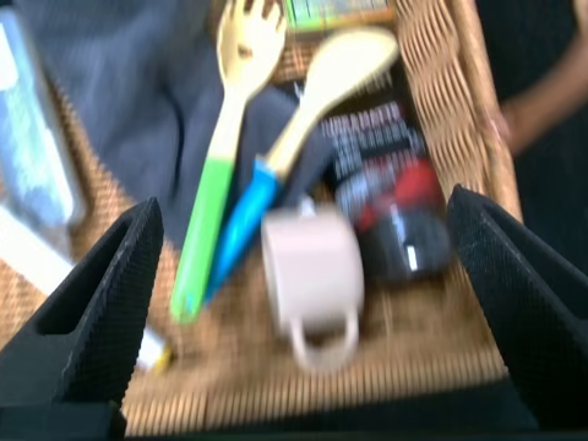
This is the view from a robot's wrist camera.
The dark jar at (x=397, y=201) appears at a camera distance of 19cm.
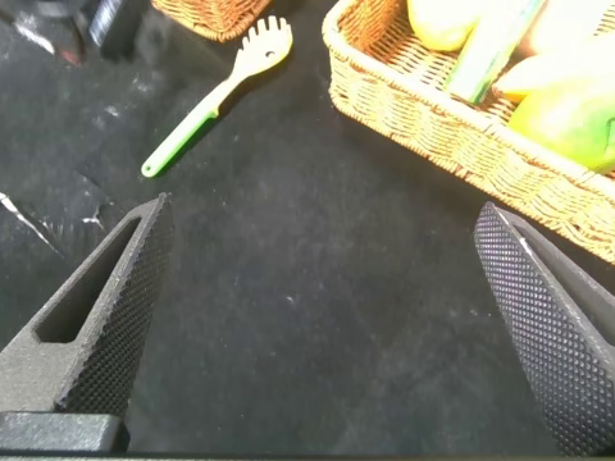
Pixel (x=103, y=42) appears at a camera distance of 23cm.
